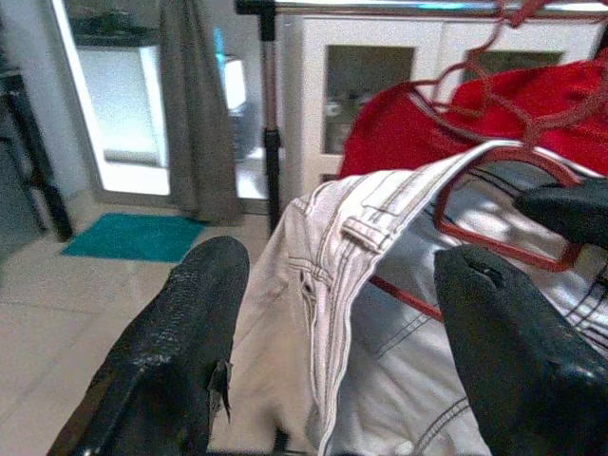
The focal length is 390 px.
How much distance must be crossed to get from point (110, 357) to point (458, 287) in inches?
2.78

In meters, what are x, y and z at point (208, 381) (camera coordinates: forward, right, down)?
(0.069, -0.018, 0.028)

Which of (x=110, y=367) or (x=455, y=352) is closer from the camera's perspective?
(x=110, y=367)

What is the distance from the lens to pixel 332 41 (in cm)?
98.4

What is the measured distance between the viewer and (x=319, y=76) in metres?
1.022

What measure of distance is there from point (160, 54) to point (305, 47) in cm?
54.3

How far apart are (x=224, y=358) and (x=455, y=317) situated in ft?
0.170

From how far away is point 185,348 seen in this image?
0.202 ft

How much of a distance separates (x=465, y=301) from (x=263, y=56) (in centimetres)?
54.8

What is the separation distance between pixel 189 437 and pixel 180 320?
21 millimetres

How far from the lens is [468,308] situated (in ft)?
0.270

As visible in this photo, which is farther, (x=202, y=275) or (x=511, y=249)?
(x=511, y=249)

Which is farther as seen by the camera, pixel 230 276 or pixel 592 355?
pixel 230 276

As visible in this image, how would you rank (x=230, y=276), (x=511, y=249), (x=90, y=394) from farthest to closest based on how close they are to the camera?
1. (x=511, y=249)
2. (x=230, y=276)
3. (x=90, y=394)

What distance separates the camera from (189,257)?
0.278 ft

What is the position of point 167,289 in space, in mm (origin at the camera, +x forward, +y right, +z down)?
(73, -27, 12)

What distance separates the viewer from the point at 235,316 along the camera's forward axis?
3.44 inches

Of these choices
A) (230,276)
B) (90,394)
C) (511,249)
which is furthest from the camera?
(511,249)

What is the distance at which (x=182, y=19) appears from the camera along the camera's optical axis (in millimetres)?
1208

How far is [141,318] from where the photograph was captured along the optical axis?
0.067 metres

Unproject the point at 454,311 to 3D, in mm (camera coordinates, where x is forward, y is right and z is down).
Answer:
(88, 33, 19)

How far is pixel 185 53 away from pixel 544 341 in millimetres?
1387

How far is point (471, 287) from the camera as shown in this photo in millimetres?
82
